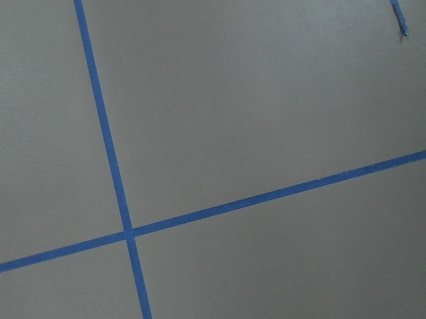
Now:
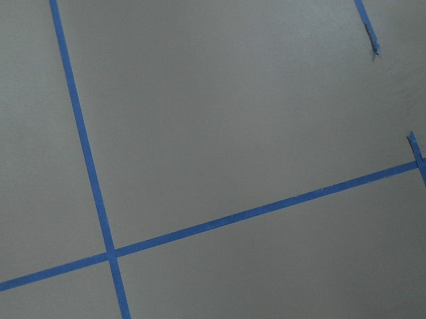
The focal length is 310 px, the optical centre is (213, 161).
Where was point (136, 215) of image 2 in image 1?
[154, 194]
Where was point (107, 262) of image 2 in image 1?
[124, 241]
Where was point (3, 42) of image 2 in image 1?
[20, 14]
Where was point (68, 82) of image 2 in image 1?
[86, 56]
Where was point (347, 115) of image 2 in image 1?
[373, 98]
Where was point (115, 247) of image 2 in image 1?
[133, 226]
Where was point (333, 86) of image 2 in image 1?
[359, 67]
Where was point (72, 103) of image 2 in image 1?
[90, 78]
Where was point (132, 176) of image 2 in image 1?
[151, 154]
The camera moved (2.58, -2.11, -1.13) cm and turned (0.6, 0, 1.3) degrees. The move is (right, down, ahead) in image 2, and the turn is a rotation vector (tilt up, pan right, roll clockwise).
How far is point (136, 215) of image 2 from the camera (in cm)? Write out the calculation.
In image 1: (154, 194)
Lens distortion: small
Corrected for the turn = (154, 194) rotated by (-0.6, 0, -1.3) degrees = (155, 199)
Shift in x = 155 − 136 = 19 px
Pixels from centre = 155 − 213 = -58 px
Depth = (focal length × move right − pixels from centre × move ahead) / shift = (310 × 2.58 − (-58) × (-1.13)) / 19 = (799.8 − 65.54) / 19 = 734.26 / 19 = 38.6 cm
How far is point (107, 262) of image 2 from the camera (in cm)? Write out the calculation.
In image 1: (124, 241)
Lens distortion: small
Corrected for the turn = (124, 241) rotated by (-0.6, 0, -1.3) degrees = (126, 246)
Shift in x = 126 − 107 = 19 px
Pixels from centre = 126 − 213 = -87 px
Depth = (focal length × move right − pixels from centre × move ahead) / shift = (310 × 2.58 − (-87) × (-1.13)) / 19 = (799.8 − 98.31) / 19 = 701.49 / 19 = 36.9 cm
